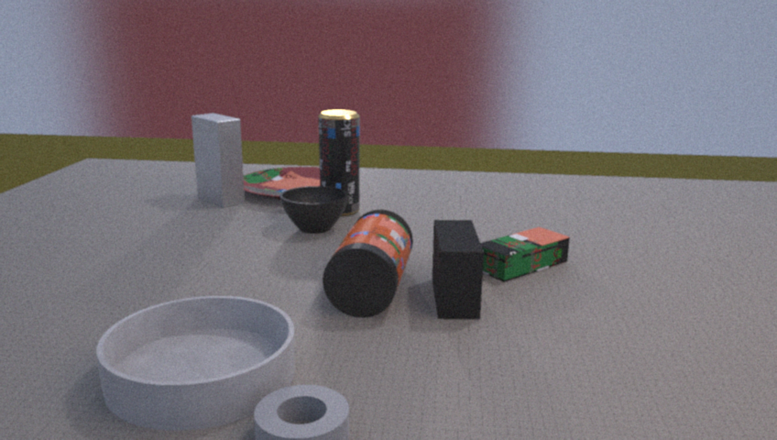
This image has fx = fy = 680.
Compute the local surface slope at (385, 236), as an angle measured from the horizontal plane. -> 28°
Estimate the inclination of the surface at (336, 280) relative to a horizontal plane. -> 90°
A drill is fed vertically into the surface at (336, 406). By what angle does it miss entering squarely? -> 0°
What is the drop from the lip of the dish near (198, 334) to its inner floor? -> 3 centimeters
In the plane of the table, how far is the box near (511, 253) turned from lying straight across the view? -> 37°
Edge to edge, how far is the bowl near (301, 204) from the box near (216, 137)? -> 11 centimeters
